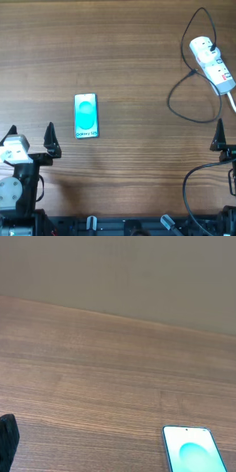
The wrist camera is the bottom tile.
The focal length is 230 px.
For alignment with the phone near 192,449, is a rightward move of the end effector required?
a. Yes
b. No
a
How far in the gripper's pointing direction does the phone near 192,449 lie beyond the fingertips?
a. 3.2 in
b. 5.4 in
b
